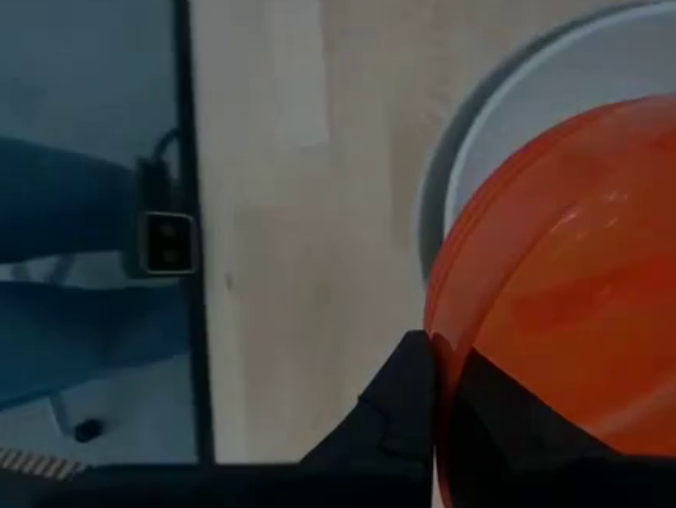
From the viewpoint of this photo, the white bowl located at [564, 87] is 20.7 centimetres away.
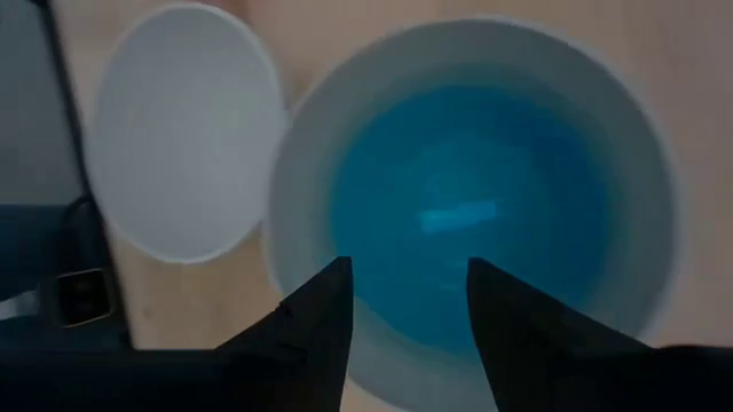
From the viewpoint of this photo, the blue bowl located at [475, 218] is 22.3 centimetres away.
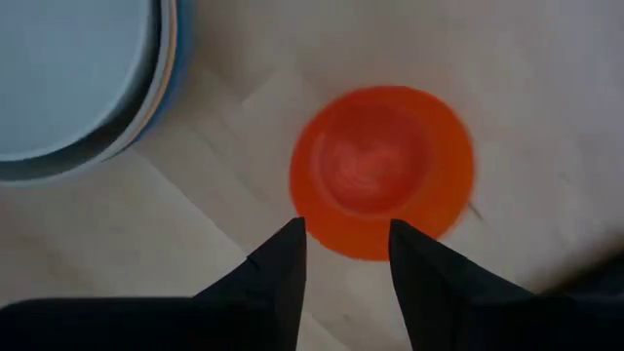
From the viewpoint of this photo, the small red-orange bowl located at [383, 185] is 24.9 centimetres away.
